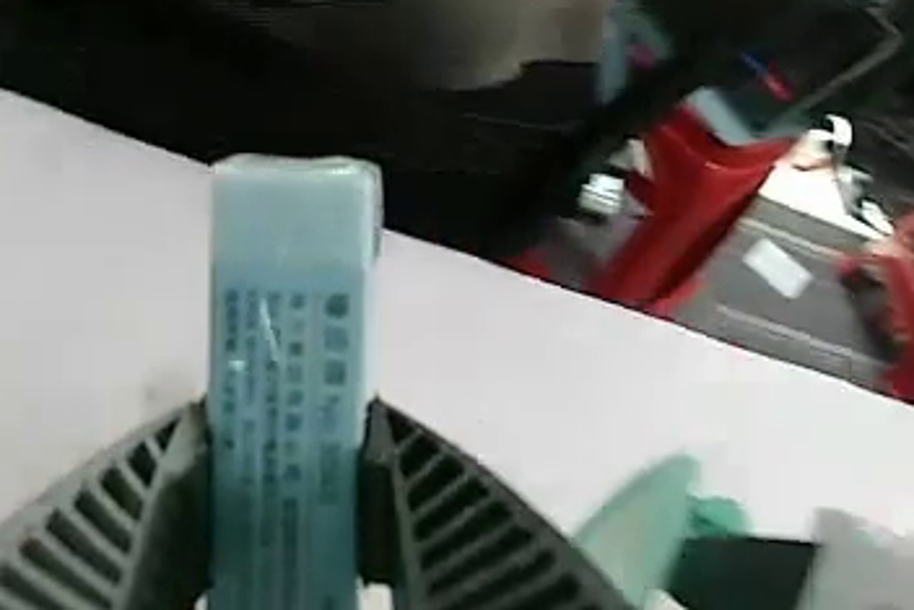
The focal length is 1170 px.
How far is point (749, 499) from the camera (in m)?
0.525
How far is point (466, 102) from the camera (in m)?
0.793
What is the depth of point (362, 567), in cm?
12.7
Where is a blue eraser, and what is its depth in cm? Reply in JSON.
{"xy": [292, 580], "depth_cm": 12.7}
